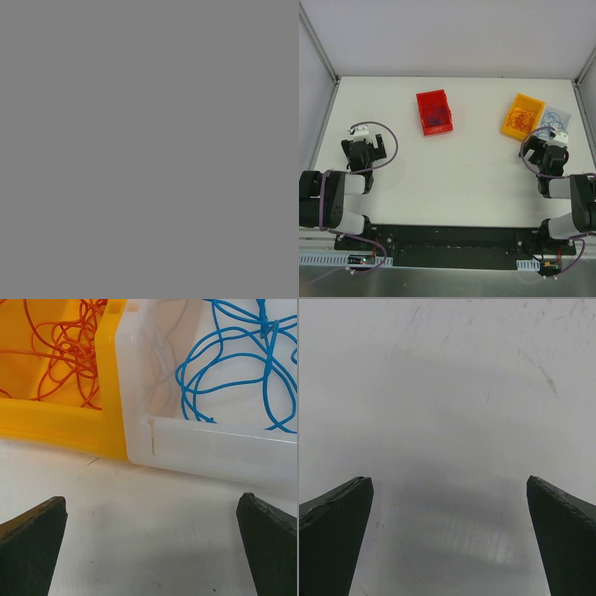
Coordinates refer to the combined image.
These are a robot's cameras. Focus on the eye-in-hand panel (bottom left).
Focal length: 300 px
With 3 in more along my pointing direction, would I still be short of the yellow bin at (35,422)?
No.
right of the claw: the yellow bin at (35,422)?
No.
